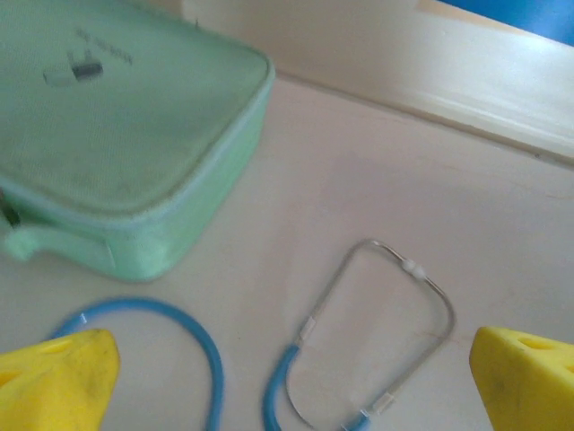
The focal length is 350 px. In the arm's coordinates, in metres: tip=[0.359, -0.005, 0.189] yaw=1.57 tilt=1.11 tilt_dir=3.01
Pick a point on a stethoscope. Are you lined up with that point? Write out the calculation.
Stethoscope: at (76, 321)
Spot straight below the gripper: (228, 425)
Gap right in the picture ~ -0.111 m
Gap up in the picture ~ 0.059 m
Picture right, in the arm's axes = (cos(yaw), sin(yaw)) = (cos(1.57), sin(1.57)) = (0.001, 1.000)
Picture up, in the arm's axes = (-sin(yaw), cos(yaw)) = (-1.000, 0.001)
Move = gap right * picture right + gap up * picture up = -0.111 * (0.001, 1.000) + 0.059 * (-1.000, 0.001) = (-0.059, -0.111) m
Goal = tip + move = (0.359, -0.005) + (-0.059, -0.111) = (0.300, -0.116) m
Distance to move = sqrt((-0.059)**2 + (-0.111)**2) = 0.126 m
Lined up (within 0.02 m)? 0.126 >= 0.02, so no
